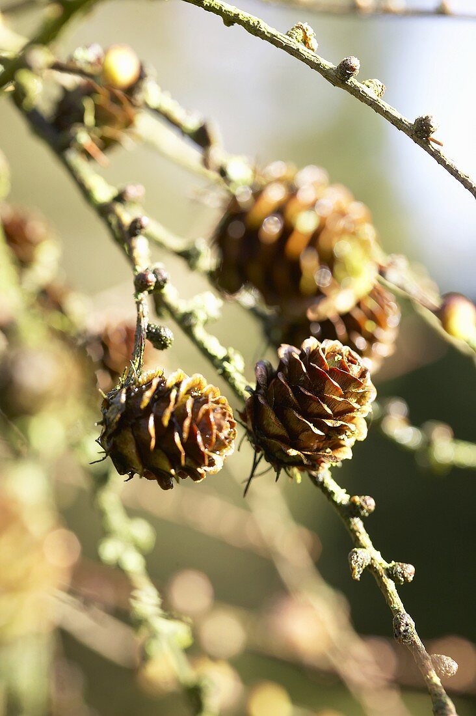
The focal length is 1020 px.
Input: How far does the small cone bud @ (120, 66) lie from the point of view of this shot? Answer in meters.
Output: About 0.193 m
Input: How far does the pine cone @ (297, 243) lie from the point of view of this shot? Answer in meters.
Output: About 0.185 m
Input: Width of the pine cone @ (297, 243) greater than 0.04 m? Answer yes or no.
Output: No
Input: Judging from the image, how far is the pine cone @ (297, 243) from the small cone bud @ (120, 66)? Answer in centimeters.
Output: About 4.8 cm
